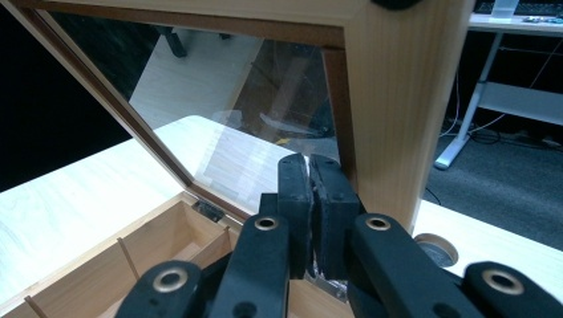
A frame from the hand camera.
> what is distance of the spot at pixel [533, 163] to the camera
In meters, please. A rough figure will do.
1.52m
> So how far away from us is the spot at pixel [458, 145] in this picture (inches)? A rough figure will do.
63in
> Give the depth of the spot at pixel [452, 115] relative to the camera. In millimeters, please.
1856mm
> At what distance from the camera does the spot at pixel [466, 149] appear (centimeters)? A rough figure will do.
165cm
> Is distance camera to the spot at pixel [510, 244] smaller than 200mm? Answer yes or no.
no
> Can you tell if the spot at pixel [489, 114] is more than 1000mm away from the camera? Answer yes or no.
yes
